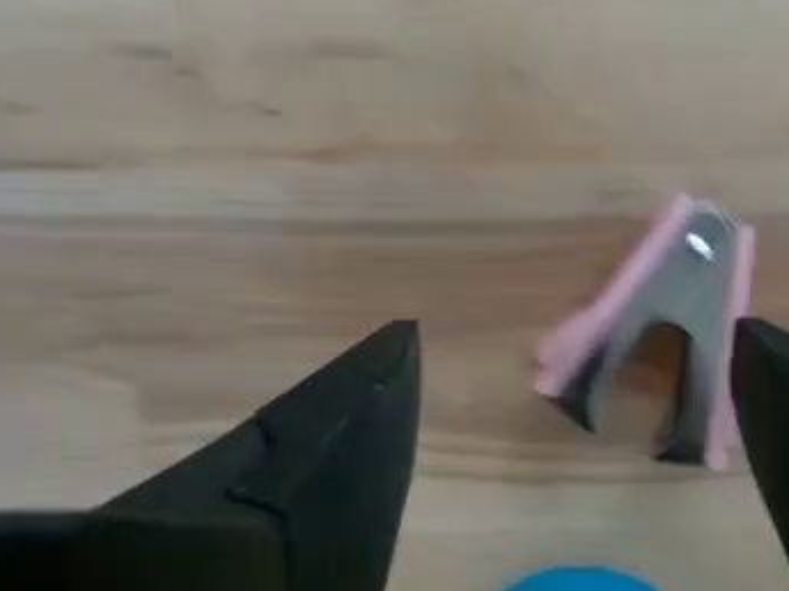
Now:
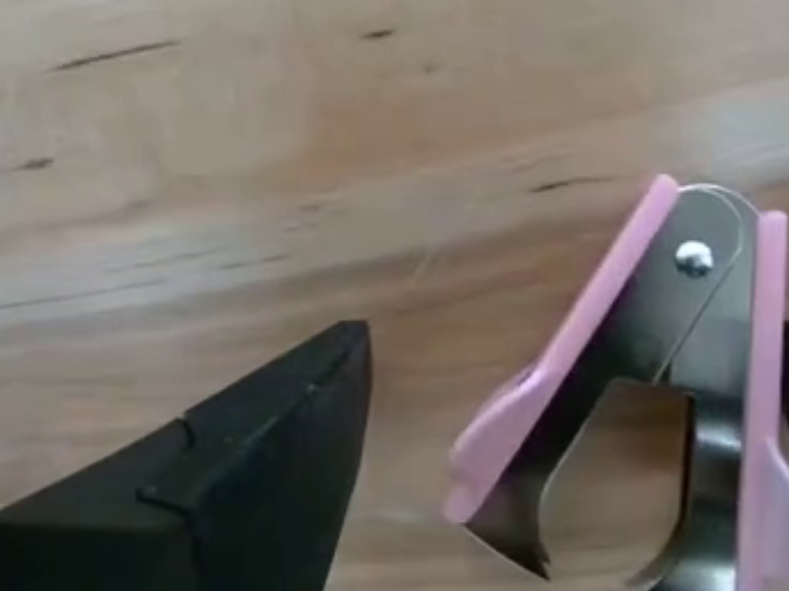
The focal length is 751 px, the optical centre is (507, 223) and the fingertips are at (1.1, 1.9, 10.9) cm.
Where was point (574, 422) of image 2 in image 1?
[617, 344]
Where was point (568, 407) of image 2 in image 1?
[615, 334]
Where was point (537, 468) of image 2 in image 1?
[592, 368]
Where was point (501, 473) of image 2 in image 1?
[573, 371]
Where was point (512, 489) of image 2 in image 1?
[577, 380]
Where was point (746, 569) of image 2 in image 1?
[715, 442]
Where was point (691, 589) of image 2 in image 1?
[687, 456]
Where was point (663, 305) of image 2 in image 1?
[670, 275]
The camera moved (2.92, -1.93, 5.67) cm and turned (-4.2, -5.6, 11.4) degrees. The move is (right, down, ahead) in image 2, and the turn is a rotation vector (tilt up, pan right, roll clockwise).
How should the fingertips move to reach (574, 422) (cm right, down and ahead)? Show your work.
Same point in image 1: (617, 344)
Lens distortion: small
Corrected for the turn = (617, 344) rotated by (4.2, 5.6, -11.4) degrees = (708, 259)
Parallax in y = 259 - 422 = -163 px
Pixels from centre = 259 - 223 = 36 px
Depth = (focal length * move down - pixels from centre * move ahead) / parallax = (751 * (-1.93) - 36 * 5.67) / (-163) = (-1449.43 - 204.12) / (-163) = -1653.55 / (-163) = 10.1 cm
Right of the camera = (x - centre x) * depth / focal length = (574 - 507) * 10.1 / 751 = 0.9 cm
Down from the camera = (y - centre y) * depth / focal length = (422 - 223) * 10.1 / 751 = 2.7 cm
Offset = (right, down, depth) - fingertips = (0.9, 2.7, 10.1) - (1.1, 1.9, 10.9) = (-0.2, 0.8, -0.8) cm
Between the fingers? yes
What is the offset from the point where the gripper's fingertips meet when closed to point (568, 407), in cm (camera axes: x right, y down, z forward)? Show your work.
Same point in image 1: (615, 334)
Lens distortion: small
Corrected for the turn = (615, 334) rotated by (4.2, 5.6, -11.4) degrees = (705, 249)
Parallax in y = 249 - 407 = -158 px
Pixels from centre = 249 - 223 = 26 px
Depth = (focal length * move down - pixels from centre * move ahead) / parallax = (751 * (-1.93) - 26 * 5.67) / (-158) = (-1449.43 - 147.42) / (-158) = -1596.85 / (-158) = 10.1 cm
Right of the camera = (x - centre x) * depth / focal length = (568 - 507) * 10.1 / 751 = 0.8 cm
Down from the camera = (y - centre y) * depth / focal length = (407 - 223) * 10.1 / 751 = 2.5 cm
Offset = (right, down, depth) - fingertips = (0.8, 2.5, 10.1) - (1.1, 1.9, 10.9) = (-0.3, 0.6, -0.8) cm
Between the fingers? yes
